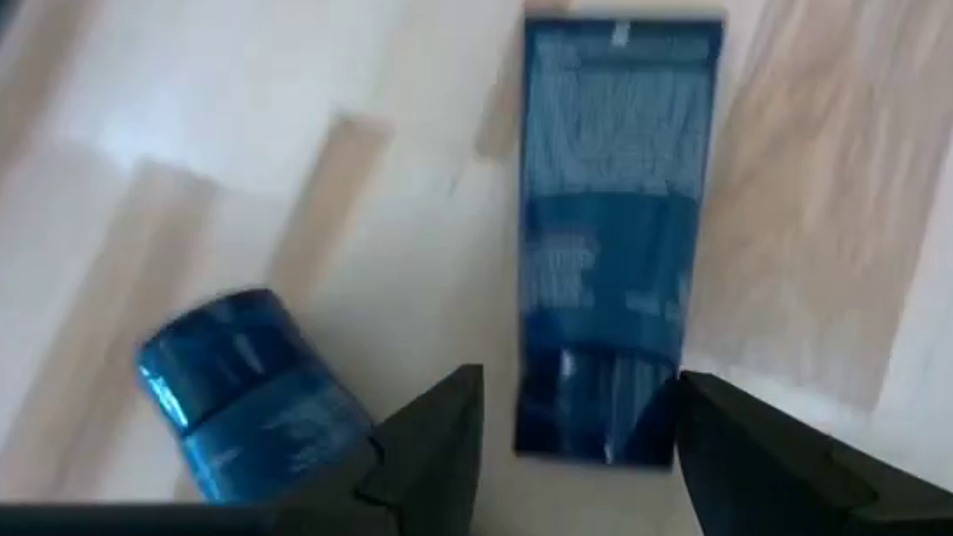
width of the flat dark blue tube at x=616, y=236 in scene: 3cm
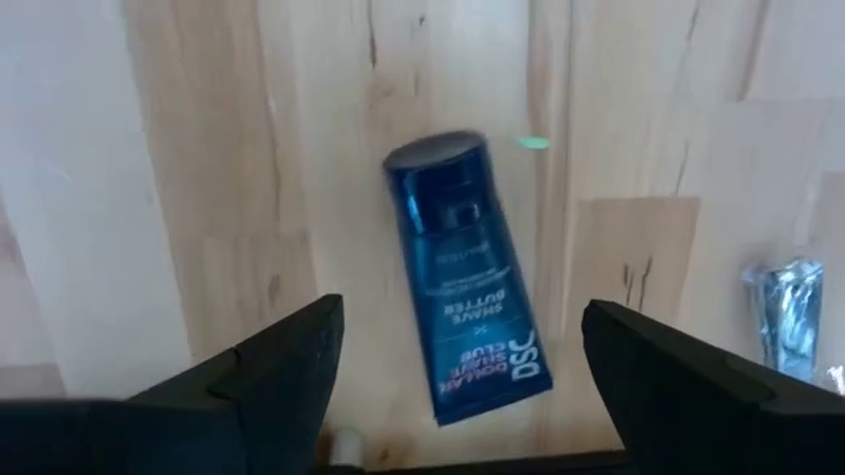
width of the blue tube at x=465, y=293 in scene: 3cm
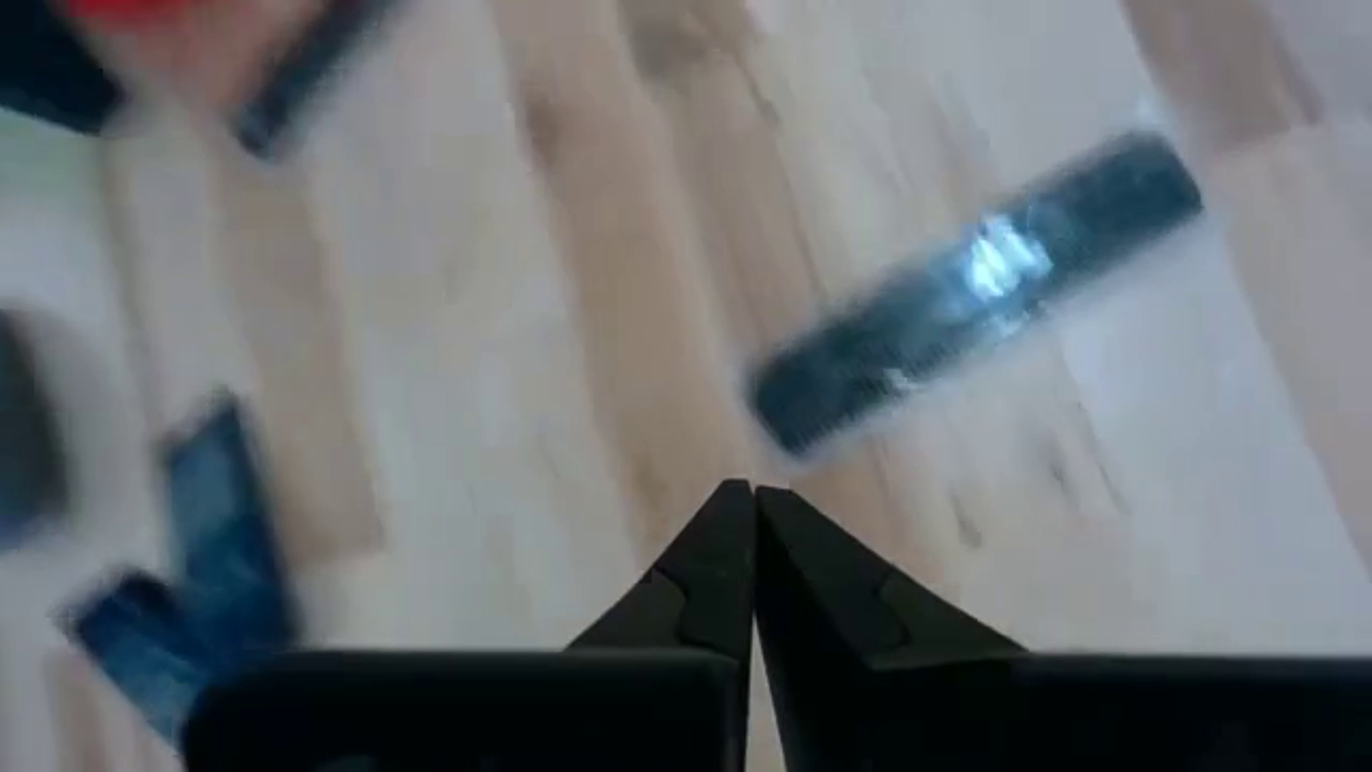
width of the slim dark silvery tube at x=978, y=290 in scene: 3cm
